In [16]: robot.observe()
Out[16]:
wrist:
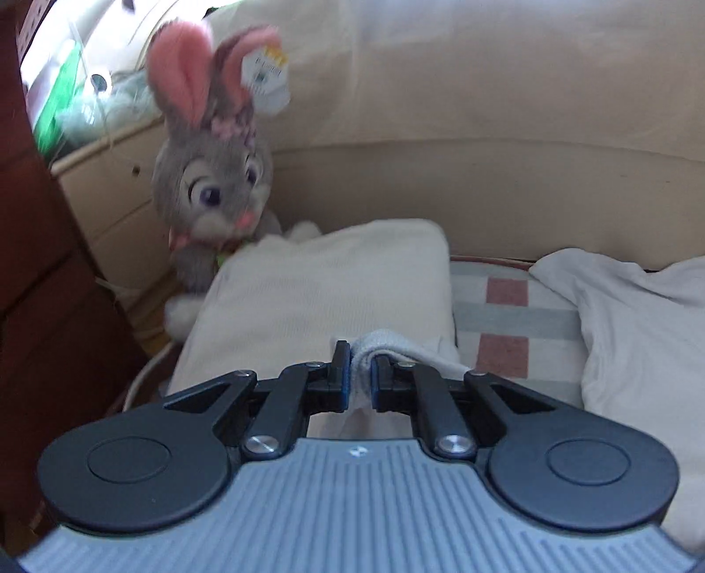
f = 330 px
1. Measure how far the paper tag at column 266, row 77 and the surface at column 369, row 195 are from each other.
0.306 metres
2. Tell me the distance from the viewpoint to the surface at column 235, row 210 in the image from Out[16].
0.470 metres
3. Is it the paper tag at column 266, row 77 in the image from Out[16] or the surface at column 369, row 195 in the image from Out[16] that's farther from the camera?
the surface at column 369, row 195 in the image from Out[16]
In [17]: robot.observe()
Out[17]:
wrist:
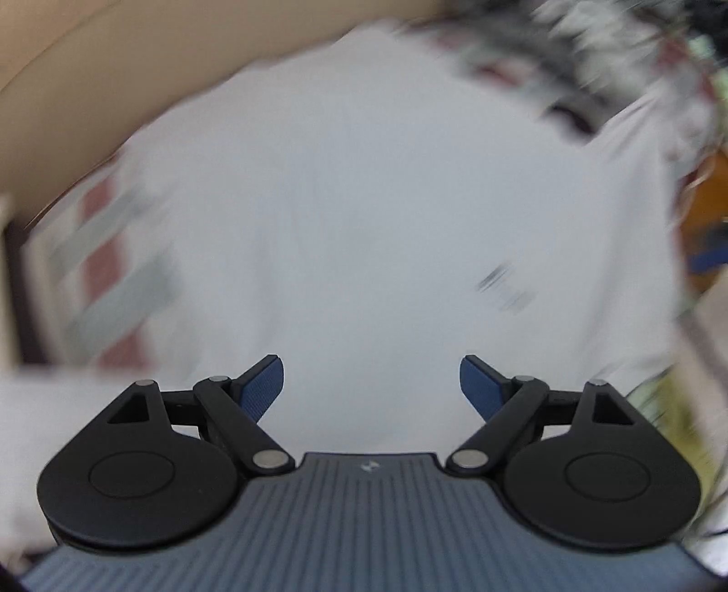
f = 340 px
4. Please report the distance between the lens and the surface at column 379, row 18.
0.473 metres
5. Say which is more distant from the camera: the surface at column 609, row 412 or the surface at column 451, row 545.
the surface at column 609, row 412
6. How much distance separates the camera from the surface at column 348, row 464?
0.062 metres
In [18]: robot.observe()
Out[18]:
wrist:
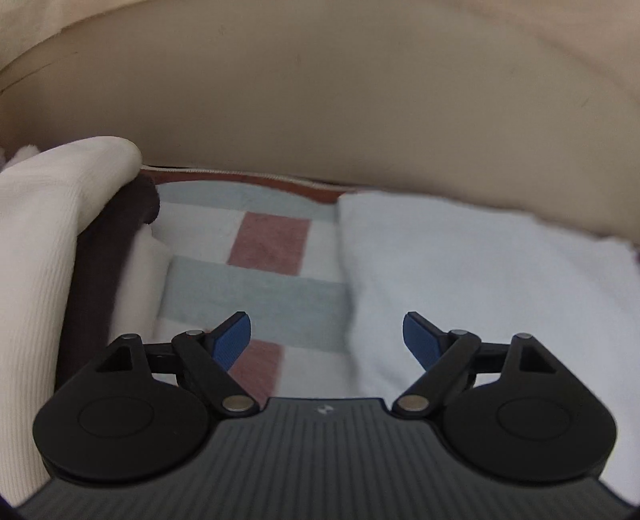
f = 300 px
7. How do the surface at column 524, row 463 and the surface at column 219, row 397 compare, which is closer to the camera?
the surface at column 524, row 463
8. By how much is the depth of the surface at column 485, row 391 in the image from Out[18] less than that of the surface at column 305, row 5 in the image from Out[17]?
0.330 metres
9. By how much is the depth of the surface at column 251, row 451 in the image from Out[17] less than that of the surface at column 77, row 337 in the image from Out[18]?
0.063 metres
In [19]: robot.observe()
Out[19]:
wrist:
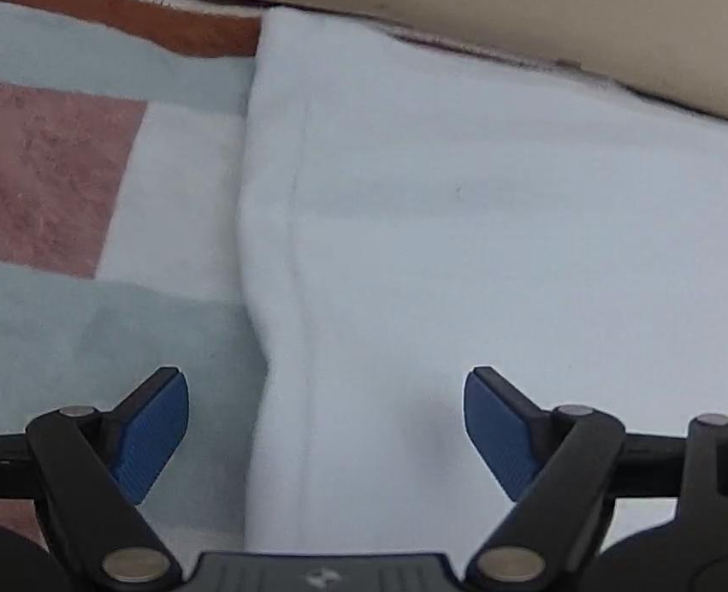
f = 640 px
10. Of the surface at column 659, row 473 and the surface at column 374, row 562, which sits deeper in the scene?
the surface at column 659, row 473
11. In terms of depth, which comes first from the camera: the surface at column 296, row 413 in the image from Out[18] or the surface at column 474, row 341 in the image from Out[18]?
the surface at column 296, row 413 in the image from Out[18]
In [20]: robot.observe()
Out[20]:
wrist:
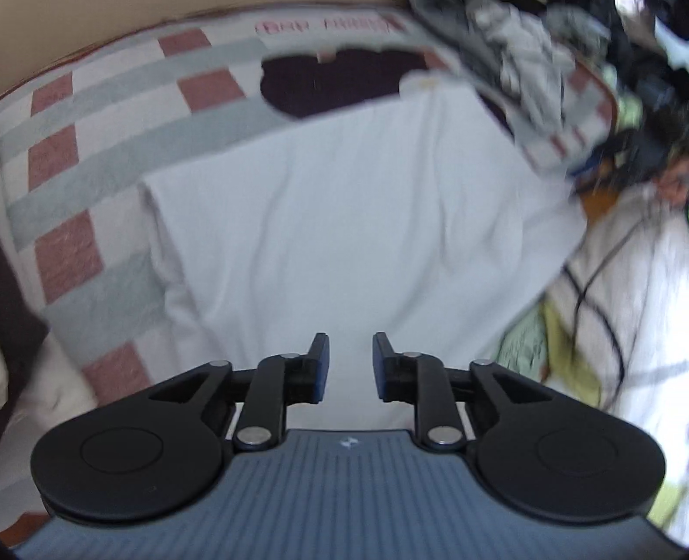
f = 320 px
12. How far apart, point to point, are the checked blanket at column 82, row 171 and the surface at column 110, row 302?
0.152 metres
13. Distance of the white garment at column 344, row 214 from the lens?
0.309 metres
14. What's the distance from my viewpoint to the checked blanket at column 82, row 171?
0.239 metres
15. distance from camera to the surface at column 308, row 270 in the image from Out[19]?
0.182 metres
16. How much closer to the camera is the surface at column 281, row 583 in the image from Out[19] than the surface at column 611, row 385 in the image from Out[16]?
0.255 metres
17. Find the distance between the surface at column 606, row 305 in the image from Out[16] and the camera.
0.423 metres
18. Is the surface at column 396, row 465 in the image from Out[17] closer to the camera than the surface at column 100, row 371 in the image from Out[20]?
yes
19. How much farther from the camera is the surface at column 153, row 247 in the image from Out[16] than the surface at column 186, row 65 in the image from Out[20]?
0.313 metres
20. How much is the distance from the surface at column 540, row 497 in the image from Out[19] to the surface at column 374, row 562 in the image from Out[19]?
0.027 metres
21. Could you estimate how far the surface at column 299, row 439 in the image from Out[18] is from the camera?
0.052 metres
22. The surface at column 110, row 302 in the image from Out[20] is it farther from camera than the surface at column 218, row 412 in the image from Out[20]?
yes
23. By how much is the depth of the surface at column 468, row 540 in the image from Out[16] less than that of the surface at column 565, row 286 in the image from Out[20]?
0.287 metres
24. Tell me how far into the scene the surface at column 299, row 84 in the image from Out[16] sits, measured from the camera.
0.538 metres
